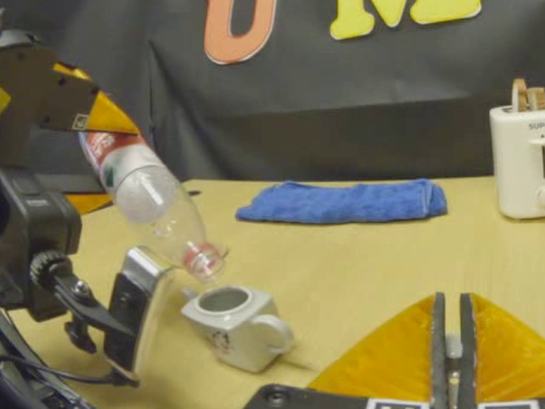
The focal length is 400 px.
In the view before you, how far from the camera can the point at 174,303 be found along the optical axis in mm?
402

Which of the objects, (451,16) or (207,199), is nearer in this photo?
(451,16)

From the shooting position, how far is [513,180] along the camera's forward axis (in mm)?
412

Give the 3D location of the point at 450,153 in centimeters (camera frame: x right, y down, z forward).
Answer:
(33.9, -10.8, 67.0)

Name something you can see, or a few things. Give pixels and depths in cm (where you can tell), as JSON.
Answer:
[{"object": "bottle", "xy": [153, 198]}, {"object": "white toaster", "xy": [538, 158], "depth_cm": 37.8}, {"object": "blue cloth", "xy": [345, 202], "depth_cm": 62.2}, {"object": "open white teapot", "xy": [236, 325], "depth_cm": 24.7}, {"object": "black stand", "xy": [44, 263]}]

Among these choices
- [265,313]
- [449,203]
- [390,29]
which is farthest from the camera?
[390,29]

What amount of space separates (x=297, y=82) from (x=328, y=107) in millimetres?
115

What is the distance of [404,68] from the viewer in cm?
67.1

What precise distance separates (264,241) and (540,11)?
2.030 feet

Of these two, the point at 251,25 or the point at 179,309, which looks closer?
the point at 179,309

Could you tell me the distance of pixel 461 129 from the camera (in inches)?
24.97

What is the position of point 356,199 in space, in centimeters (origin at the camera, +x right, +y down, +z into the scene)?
(13.8, -0.9, 62.4)

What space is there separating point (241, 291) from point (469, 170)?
1.860ft

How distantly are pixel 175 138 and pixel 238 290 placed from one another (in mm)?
1018

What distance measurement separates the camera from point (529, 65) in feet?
1.640

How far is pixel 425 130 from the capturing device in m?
0.682

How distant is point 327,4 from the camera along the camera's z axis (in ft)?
2.491

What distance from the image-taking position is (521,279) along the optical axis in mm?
295
